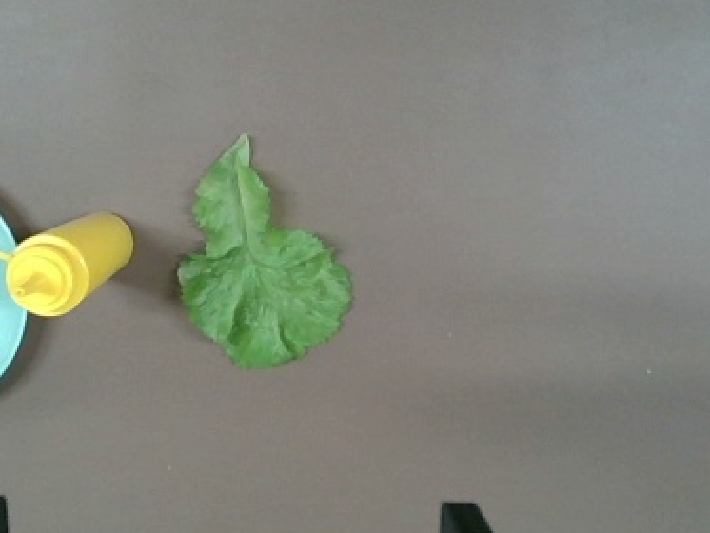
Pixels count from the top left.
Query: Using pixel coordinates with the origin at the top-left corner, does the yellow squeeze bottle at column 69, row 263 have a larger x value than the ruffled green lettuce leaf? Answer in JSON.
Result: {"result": "no"}
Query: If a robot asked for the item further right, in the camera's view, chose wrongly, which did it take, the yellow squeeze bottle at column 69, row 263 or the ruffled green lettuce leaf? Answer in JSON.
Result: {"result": "the yellow squeeze bottle"}
